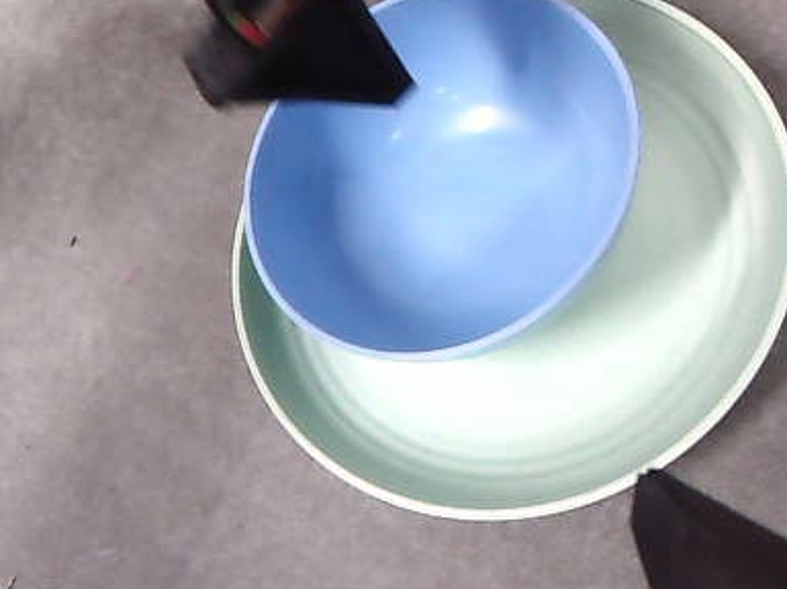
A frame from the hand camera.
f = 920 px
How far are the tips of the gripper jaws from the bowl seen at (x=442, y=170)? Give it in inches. 10.0 inches.
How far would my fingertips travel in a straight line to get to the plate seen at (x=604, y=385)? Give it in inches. 8.5 inches.
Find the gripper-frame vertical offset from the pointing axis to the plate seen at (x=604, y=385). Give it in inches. 2.9 inches down.
